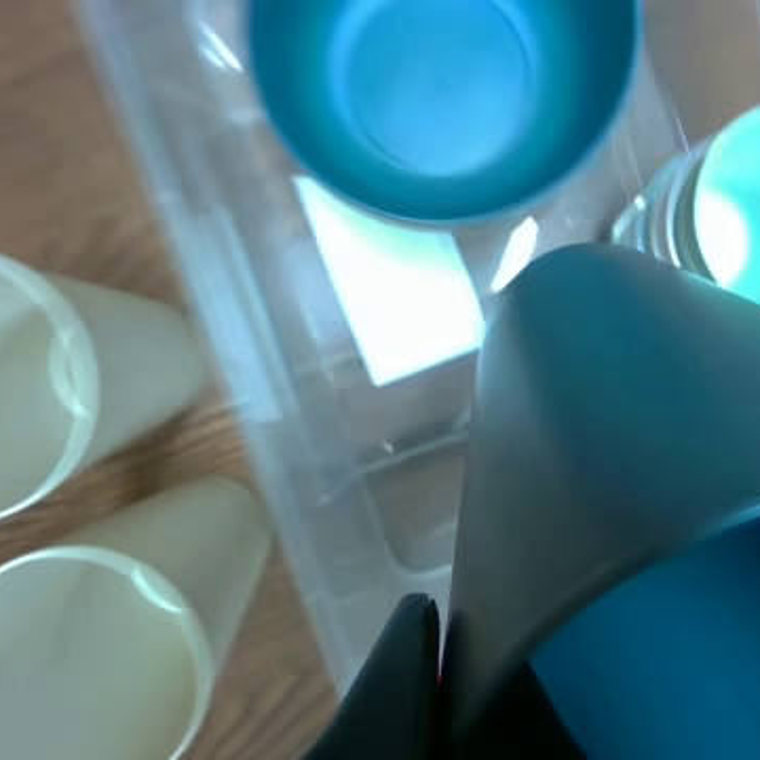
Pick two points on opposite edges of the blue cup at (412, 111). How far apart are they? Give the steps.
Real span ≈ 15.5 cm
Endpoints: (269, 111), (617, 111)
Span in the image = 617 - 269 = 348 px
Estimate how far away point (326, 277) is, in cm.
39.0
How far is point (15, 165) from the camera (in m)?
0.38
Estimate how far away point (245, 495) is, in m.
0.39
